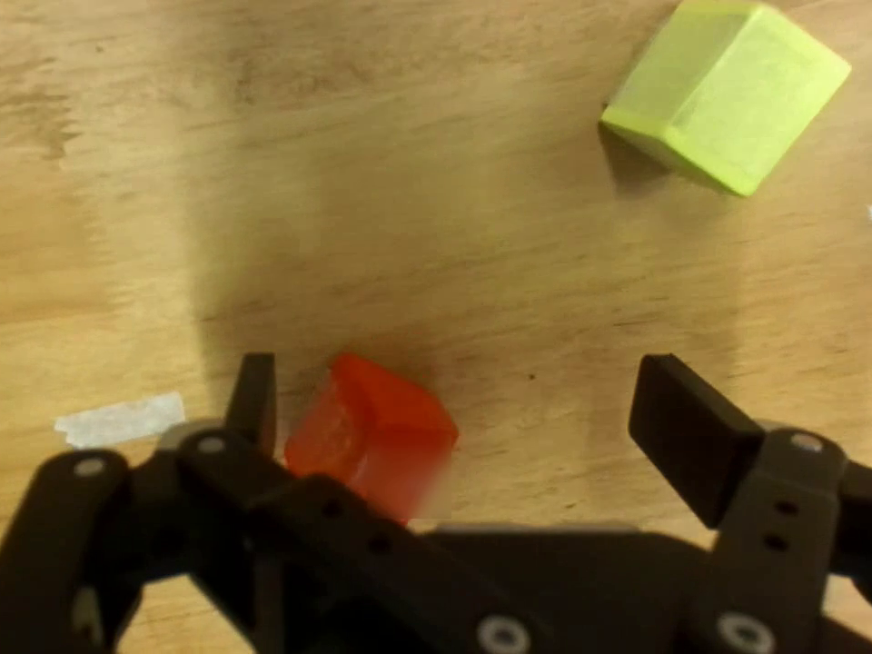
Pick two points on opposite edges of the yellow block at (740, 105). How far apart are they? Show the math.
Real size ≈ 4.3 cm
Endpoints: (651, 40), (793, 143)
Size in pixels = √((793 − 651)² + (143 − 40)²) = 175 px
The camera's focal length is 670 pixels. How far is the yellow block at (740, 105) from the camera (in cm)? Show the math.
Distance from the camera = focal length × real size / size in pixels = 670 × 4.3 / 175 = 16.5 cm
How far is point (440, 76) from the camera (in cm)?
17.8
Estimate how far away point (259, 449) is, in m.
0.125
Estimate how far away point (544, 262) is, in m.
0.194
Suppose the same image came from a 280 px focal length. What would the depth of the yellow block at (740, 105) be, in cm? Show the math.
Distance from the camera = focal length × real size / size in pixels = 280 × 4.3 / 175 = 6.9 cm
